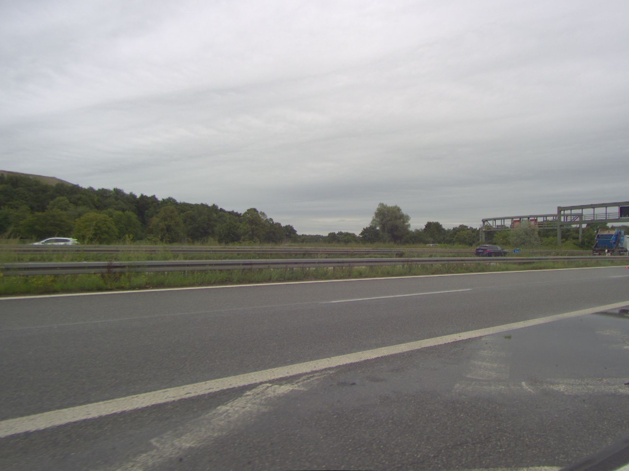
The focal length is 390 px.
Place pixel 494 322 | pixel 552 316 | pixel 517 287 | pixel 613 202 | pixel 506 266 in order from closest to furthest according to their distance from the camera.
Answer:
pixel 494 322, pixel 552 316, pixel 517 287, pixel 506 266, pixel 613 202

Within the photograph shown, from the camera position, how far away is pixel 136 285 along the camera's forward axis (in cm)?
1111

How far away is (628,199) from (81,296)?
248 feet

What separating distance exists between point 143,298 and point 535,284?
12.4 metres

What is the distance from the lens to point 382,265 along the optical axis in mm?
17055

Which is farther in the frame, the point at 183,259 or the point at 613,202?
the point at 613,202

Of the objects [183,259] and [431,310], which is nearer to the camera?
[431,310]

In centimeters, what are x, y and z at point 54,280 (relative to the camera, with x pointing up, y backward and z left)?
(-113, -1040, 674)

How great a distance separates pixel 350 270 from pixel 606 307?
349 inches

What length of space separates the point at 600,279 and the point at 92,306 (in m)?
17.8

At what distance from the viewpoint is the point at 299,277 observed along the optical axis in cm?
1391

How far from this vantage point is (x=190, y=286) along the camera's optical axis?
1136 centimetres

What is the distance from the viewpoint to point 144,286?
1087 cm

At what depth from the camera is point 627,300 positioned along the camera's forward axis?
33.3 ft

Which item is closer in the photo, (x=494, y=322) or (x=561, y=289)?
(x=494, y=322)

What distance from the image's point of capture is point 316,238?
33827 millimetres

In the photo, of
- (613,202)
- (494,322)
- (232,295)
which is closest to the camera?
(494,322)

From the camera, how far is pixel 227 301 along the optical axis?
881 centimetres

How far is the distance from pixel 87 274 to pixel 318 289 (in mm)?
6235

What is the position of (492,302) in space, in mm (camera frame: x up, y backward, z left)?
(-1620, -9474, -4471)

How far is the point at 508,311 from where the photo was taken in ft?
27.2

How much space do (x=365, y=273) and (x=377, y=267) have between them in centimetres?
89

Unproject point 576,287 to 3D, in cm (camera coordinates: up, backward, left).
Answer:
(-170, -1264, -884)
